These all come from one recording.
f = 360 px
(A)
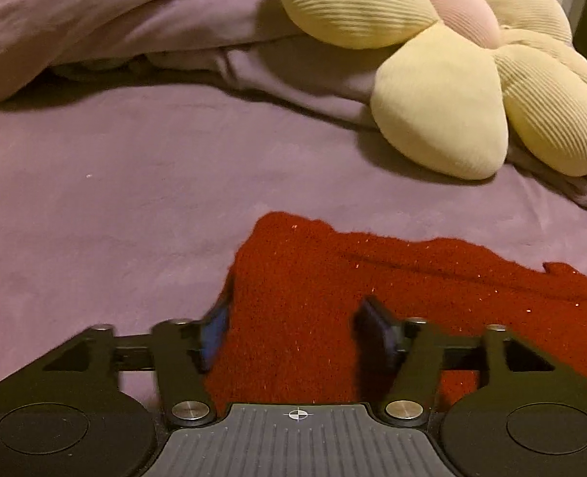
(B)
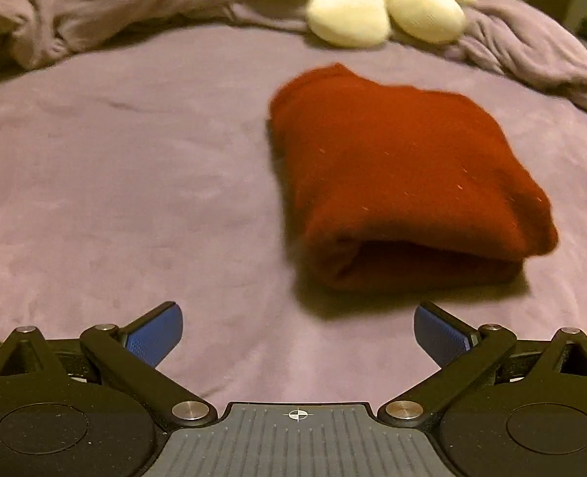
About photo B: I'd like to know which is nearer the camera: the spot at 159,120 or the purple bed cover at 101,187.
The purple bed cover at 101,187

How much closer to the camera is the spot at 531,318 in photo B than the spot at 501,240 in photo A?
49 mm

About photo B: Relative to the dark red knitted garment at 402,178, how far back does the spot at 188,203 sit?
132 mm

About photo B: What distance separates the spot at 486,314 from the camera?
231 mm

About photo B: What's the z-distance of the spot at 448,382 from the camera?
70 mm

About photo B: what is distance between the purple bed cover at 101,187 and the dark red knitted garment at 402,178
320 mm

